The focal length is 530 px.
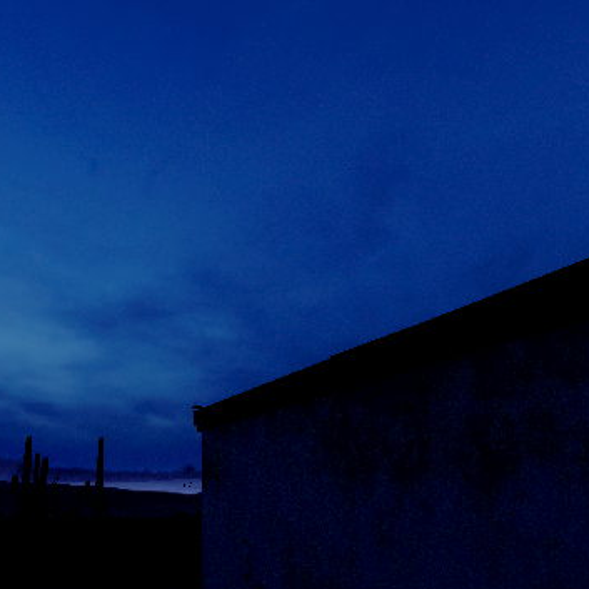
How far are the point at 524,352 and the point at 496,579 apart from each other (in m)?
1.24

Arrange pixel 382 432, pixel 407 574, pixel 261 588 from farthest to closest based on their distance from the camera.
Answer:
pixel 261 588
pixel 382 432
pixel 407 574

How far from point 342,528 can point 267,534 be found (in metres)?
1.19

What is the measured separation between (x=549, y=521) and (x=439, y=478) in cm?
73

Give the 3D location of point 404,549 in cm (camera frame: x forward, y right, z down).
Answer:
(334, 73, 170)

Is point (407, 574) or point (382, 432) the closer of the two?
point (407, 574)

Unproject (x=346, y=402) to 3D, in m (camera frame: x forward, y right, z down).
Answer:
(4.16, 0.41, 0.89)

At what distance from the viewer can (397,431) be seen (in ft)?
11.9

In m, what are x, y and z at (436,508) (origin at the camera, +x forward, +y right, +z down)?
(3.21, 0.88, 1.34)

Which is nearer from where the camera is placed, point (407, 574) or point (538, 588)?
point (538, 588)

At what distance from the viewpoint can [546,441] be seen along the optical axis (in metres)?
2.73

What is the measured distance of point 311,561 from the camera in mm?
4139

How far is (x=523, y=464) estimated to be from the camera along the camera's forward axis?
9.20 ft

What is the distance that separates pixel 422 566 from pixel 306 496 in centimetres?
138

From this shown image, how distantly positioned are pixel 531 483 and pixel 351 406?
157 cm

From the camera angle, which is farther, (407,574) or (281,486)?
(281,486)

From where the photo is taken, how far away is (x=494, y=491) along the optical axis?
2.90 m

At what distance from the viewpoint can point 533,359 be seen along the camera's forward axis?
9.54 feet

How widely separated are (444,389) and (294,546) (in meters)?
2.11

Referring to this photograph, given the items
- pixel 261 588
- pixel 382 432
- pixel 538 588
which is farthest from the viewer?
pixel 261 588

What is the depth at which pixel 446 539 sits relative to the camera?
309cm

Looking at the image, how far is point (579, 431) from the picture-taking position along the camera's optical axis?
261 centimetres

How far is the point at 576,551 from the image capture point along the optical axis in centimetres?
247
